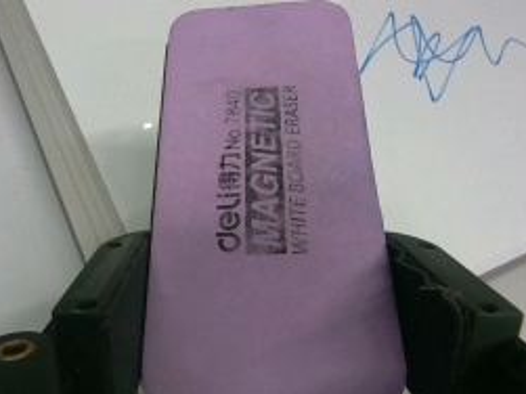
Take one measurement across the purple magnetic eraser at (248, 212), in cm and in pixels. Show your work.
True span ~ 5.0 cm
Endpoints: (154, 212), (380, 212)
Apparent span = 380 - 154 = 226 px
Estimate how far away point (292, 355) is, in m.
0.09
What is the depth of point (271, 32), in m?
0.13
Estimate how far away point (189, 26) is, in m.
0.14
